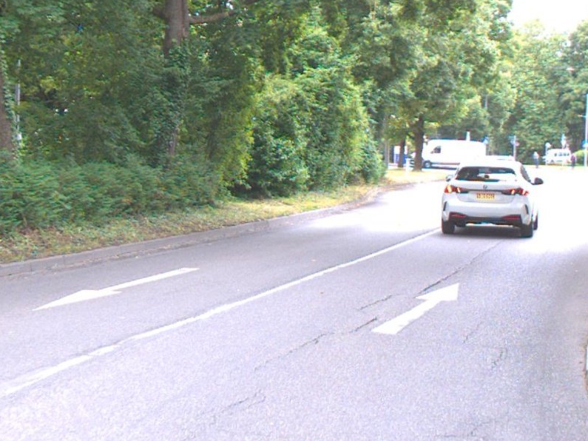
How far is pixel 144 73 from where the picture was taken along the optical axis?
24.5 metres

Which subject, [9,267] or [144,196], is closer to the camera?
[9,267]

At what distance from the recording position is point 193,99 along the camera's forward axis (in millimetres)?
28976

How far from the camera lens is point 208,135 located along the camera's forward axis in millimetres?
27570

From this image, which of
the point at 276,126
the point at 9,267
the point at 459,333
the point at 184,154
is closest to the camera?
the point at 459,333

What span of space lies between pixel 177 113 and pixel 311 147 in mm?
12812

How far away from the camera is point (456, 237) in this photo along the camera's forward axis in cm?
2295

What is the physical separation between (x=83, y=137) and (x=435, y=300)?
11.5 meters

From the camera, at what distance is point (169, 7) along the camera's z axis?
2419 centimetres

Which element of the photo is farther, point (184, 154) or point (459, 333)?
point (184, 154)

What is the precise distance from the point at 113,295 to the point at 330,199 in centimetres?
2105

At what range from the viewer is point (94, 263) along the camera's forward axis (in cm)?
1659

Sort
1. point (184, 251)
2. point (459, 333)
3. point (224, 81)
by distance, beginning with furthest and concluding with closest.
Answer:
point (224, 81) → point (184, 251) → point (459, 333)

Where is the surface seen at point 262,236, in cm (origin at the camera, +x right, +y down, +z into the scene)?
(-59, 28, 2253)

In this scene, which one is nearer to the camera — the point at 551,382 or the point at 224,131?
the point at 551,382

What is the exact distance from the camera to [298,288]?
13821 millimetres

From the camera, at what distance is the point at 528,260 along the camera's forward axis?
61.2ft

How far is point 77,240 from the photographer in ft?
58.2

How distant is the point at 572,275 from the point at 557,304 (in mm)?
3372

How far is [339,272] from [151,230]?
542 centimetres

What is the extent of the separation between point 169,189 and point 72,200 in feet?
14.5

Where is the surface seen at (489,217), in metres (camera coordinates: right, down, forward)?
(3.77, -0.07, 23.90)

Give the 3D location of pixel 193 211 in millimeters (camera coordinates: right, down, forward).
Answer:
(-1996, -161, 23634)
